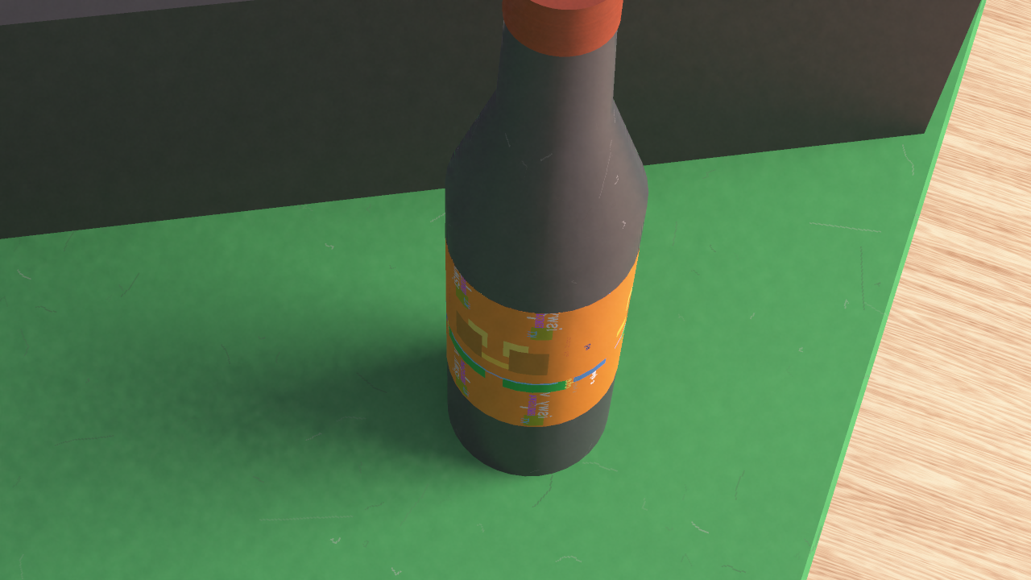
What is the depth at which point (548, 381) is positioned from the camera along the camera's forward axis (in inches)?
19.27

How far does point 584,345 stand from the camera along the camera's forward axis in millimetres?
476

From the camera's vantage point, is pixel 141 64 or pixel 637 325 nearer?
pixel 141 64

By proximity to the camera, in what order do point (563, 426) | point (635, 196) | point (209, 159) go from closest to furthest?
point (635, 196)
point (563, 426)
point (209, 159)

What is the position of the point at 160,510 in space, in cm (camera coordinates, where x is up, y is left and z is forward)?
(-7.8, 12.5, 54.0)

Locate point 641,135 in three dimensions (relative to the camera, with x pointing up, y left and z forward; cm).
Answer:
(6.1, -5.0, 60.7)

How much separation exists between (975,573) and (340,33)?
2.980 feet

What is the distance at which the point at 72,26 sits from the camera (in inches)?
19.82

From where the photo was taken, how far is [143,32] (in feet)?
1.678

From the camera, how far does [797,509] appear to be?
0.548 meters

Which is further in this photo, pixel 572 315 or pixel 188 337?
pixel 188 337

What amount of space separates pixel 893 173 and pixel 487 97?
0.177m

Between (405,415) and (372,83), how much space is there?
0.122 m

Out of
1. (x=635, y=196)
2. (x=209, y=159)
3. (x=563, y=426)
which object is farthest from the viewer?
(x=209, y=159)

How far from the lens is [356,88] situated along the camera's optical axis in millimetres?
554

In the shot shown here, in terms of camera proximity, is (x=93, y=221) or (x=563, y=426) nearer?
(x=563, y=426)

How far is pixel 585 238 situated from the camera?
42.8 centimetres

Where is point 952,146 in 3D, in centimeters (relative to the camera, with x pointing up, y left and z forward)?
(14.0, -42.5, 148.6)

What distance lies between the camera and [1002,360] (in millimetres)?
1362

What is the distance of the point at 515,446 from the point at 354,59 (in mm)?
148

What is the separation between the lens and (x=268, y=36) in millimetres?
523

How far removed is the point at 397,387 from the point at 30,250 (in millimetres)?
156
